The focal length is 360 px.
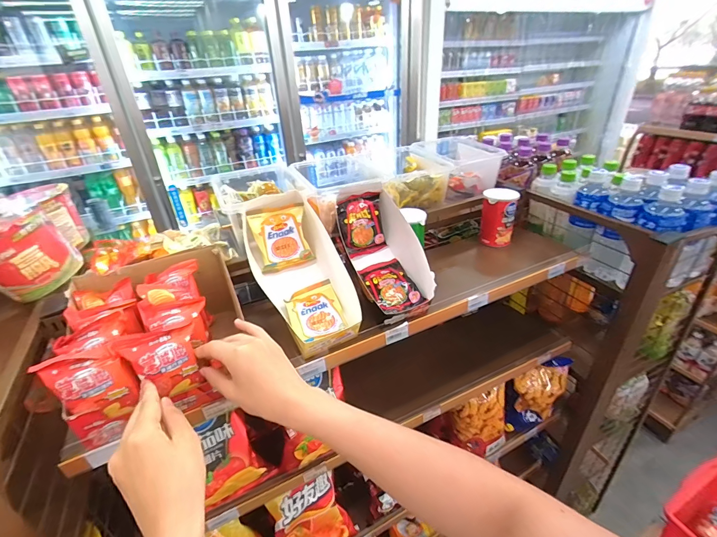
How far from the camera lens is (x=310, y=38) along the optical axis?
6.405ft

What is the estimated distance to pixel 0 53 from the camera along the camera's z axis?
57.23 inches

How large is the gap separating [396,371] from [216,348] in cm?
58.7

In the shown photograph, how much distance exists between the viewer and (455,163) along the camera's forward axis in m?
0.78

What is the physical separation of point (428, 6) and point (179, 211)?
1741 millimetres

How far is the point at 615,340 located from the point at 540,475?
1.953ft

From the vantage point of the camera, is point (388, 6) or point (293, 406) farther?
point (388, 6)

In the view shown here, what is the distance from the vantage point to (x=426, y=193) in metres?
0.77

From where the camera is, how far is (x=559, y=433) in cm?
103.4

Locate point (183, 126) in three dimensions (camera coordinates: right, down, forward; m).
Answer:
(-0.907, -0.735, 1.847)

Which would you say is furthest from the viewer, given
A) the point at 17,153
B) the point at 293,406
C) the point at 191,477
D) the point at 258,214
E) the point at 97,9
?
the point at 17,153

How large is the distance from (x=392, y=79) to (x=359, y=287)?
77.76 inches

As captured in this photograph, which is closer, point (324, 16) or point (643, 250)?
point (643, 250)

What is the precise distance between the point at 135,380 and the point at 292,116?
172.6cm

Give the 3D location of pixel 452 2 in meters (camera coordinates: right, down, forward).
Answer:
(0.547, -1.556, 2.082)

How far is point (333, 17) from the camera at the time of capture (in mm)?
1928

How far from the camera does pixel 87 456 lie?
40.6 cm

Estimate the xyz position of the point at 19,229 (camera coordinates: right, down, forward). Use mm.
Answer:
(-482, -56, 506)

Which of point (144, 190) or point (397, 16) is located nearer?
point (144, 190)

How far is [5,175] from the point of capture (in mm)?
1611

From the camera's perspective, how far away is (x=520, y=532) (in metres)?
0.31

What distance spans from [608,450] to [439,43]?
2.15m

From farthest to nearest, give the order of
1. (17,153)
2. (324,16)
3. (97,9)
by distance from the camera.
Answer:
(324,16) > (17,153) > (97,9)
